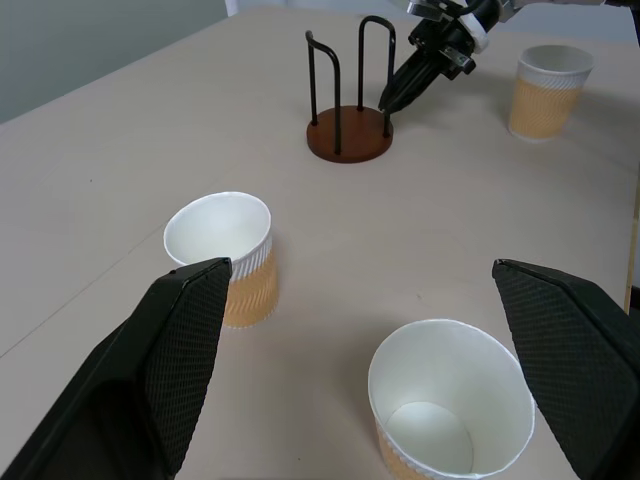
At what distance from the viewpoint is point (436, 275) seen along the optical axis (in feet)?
1.03

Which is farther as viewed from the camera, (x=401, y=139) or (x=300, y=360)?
(x=401, y=139)

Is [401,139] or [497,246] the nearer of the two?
[497,246]

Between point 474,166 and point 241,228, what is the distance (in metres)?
0.26

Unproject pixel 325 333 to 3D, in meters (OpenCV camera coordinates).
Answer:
(0.004, 0.067, 0.288)

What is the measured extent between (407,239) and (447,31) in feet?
0.67

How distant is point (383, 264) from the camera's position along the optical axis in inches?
12.92

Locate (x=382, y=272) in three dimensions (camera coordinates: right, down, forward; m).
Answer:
(0.051, 0.025, 0.322)

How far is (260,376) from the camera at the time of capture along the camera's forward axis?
272 millimetres

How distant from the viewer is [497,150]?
1.390ft

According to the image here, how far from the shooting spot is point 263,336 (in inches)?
11.55

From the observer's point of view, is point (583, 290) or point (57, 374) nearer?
point (583, 290)

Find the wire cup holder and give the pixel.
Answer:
[349, 134]

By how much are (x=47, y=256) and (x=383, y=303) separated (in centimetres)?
32.1

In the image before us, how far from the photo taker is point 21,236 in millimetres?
399

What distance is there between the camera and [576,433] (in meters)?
0.07

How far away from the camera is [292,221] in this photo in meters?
0.37

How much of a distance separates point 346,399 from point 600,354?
210 mm
